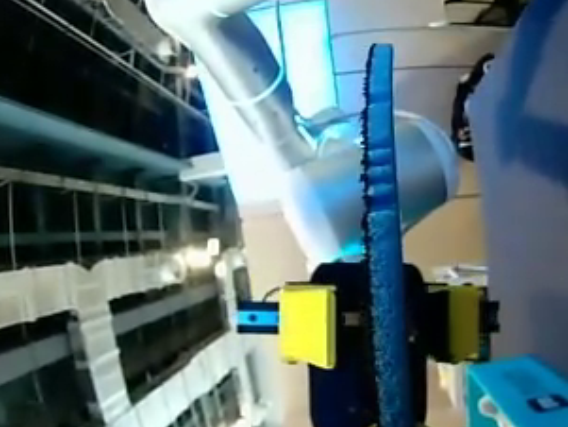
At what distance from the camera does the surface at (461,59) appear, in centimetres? Approximately 209.6 cm.
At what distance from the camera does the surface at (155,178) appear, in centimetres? Approximately 631.7 cm.
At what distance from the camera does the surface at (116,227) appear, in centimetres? Approximately 546.6 cm.
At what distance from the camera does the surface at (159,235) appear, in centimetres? Approximately 626.5 cm.
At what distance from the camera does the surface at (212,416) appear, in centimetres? Approximately 603.9 cm.
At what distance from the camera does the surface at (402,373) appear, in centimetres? Approximately 7.3 cm.
